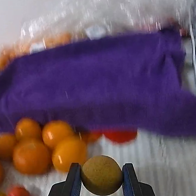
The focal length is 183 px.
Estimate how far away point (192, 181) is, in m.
0.142
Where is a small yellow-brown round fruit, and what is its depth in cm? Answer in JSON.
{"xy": [102, 179], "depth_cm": 10.0}
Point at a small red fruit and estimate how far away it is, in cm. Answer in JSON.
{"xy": [18, 194], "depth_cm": 15.4}
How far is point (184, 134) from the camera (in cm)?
17.1
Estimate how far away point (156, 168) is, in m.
0.161
